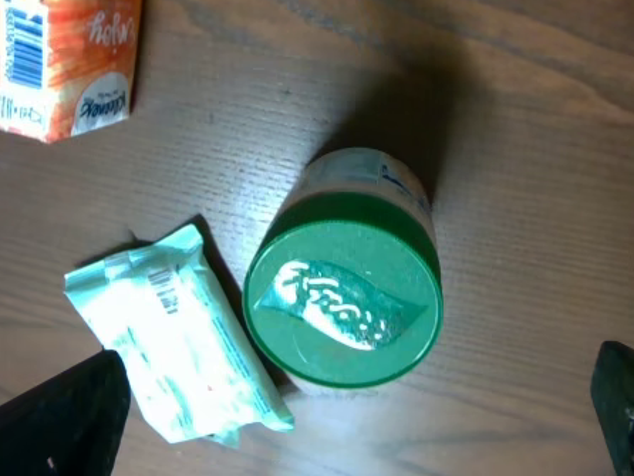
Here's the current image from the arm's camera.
**Question:** If the aim is to nudge the green lid so it ends up further from the mint-green soft plastic pack, should the gripper contact the green lid on its left or right side from the camera's perspective?
a) left b) right
**Answer:** a

**Question:** After the wrist spins the camera half a turn around its viewing axis, where would the mint-green soft plastic pack be relative to the green lid: right or left?
a) left b) right
**Answer:** b

